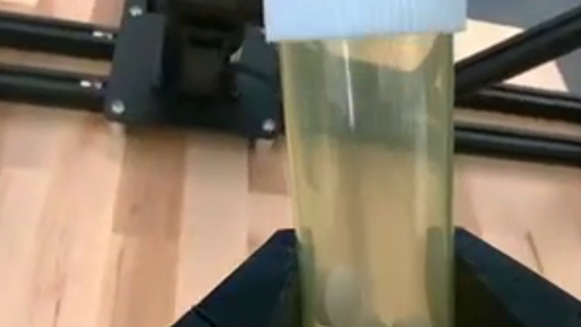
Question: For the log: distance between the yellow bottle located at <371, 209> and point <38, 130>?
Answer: 40.9 cm

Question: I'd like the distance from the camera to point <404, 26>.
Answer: 7.9 cm

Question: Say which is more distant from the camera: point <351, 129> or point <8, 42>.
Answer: Point <8, 42>

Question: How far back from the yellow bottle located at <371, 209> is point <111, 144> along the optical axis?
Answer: 37.1 cm

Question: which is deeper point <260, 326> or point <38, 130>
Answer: Point <38, 130>

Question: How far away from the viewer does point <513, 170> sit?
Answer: 53.3 cm

